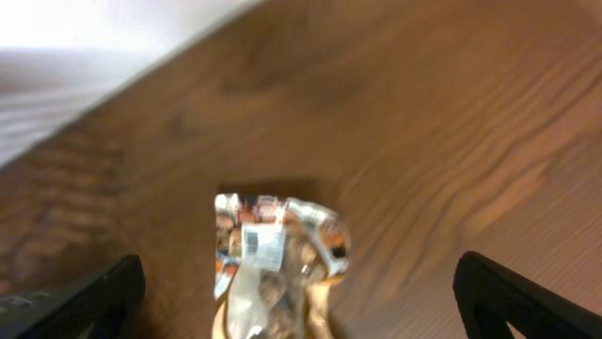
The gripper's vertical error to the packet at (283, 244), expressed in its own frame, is 11 cm down.
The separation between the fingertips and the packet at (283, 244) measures 19 cm.
